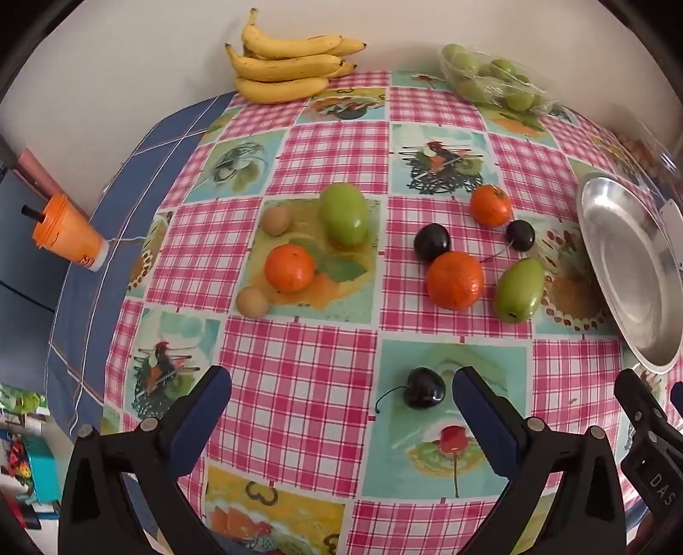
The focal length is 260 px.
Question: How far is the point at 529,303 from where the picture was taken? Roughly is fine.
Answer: 143 millimeters from the camera.

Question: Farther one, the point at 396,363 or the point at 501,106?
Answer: My answer is the point at 501,106.

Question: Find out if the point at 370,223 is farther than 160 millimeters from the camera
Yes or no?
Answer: yes

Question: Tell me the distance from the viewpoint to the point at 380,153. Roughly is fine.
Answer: The depth is 248 millimeters.

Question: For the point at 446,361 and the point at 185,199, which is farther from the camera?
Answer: The point at 185,199, I'd say.

